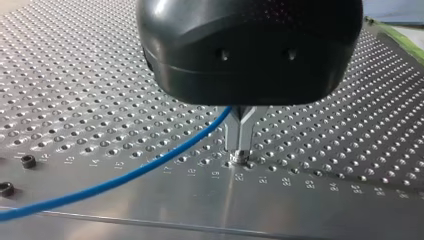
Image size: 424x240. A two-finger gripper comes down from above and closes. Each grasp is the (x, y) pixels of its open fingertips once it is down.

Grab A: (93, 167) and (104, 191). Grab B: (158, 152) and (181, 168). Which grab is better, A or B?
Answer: B

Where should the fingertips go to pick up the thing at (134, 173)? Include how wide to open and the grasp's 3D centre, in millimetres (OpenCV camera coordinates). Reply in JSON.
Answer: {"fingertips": [[154, 154], [176, 171]], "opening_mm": 28, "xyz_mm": [-42, 28, 256]}

